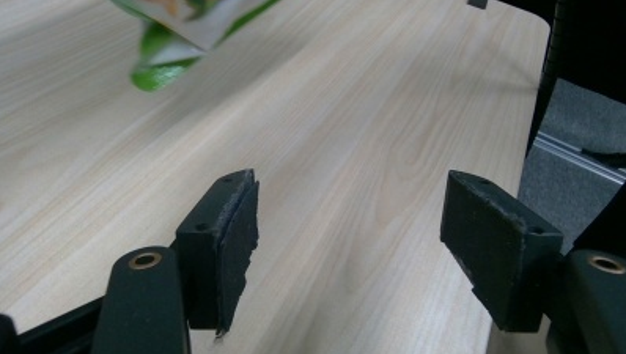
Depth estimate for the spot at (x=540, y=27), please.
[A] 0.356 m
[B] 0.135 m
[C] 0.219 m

A

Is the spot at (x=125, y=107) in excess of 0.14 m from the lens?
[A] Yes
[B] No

A

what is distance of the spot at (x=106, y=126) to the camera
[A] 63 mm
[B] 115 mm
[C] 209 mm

C

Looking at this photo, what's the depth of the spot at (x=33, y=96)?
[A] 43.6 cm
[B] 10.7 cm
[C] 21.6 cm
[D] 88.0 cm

C

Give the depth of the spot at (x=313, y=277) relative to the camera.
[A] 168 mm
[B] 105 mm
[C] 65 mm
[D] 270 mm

A

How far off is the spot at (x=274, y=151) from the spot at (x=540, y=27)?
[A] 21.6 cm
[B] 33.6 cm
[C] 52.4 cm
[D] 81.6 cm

B

